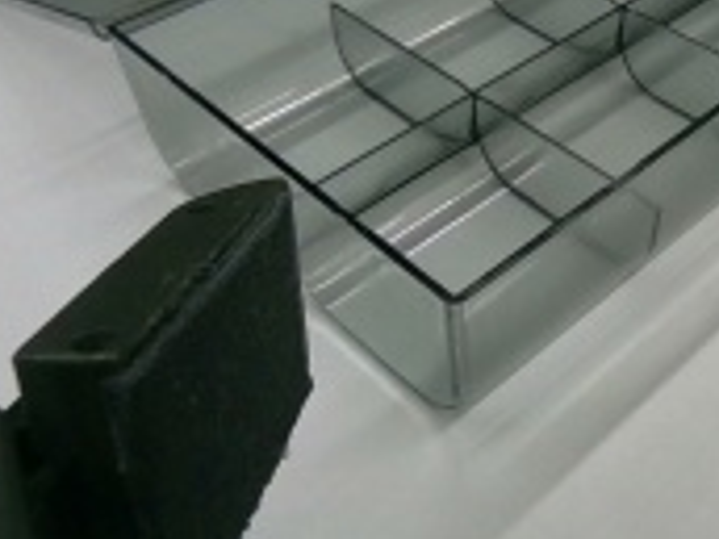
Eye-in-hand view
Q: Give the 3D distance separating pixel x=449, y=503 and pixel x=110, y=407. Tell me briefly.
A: About 0.121 meters, straight-line.
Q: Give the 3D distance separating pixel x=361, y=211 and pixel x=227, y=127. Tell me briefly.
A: About 0.045 meters, straight-line.
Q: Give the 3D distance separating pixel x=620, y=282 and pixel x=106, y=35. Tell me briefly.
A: About 0.138 meters, straight-line.
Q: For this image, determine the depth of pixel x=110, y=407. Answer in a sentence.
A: Its depth is about 0.075 meters.
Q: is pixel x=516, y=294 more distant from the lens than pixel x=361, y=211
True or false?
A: False.
